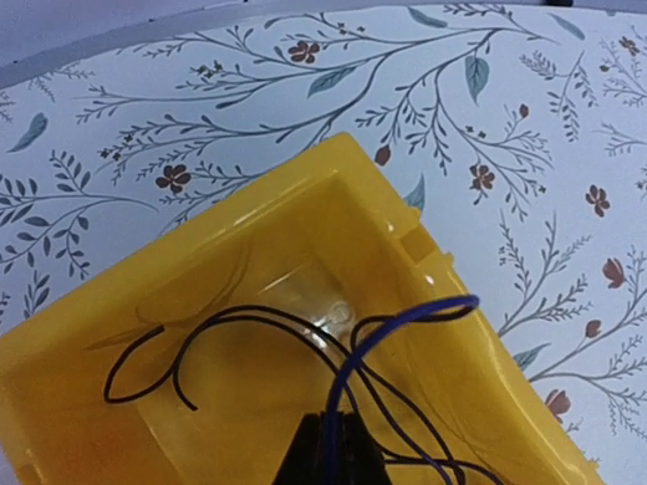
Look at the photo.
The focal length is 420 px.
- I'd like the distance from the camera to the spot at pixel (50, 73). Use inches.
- 7.6 in
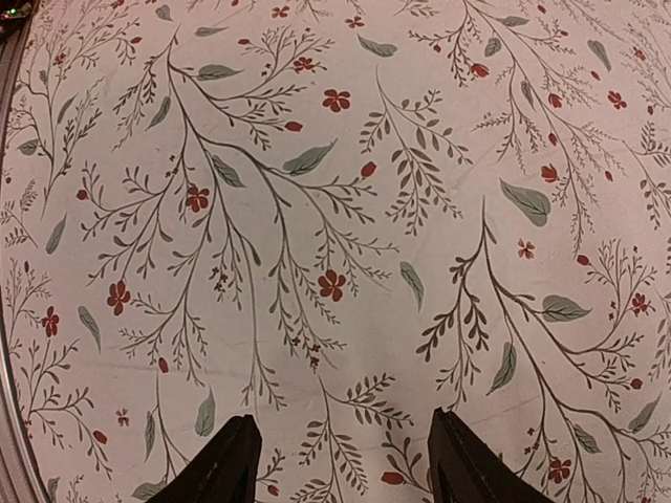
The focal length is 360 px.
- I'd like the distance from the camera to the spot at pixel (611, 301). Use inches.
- 6.3 in
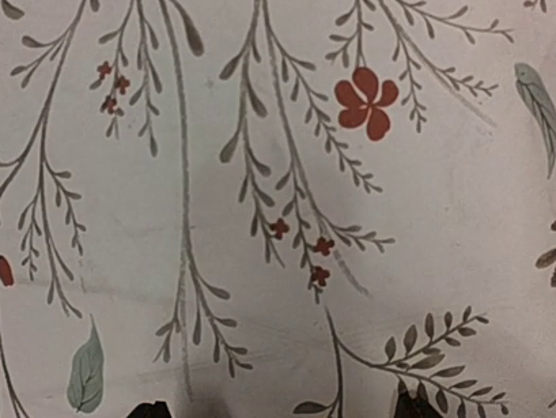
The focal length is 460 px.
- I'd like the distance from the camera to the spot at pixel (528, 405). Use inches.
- 3.7 in
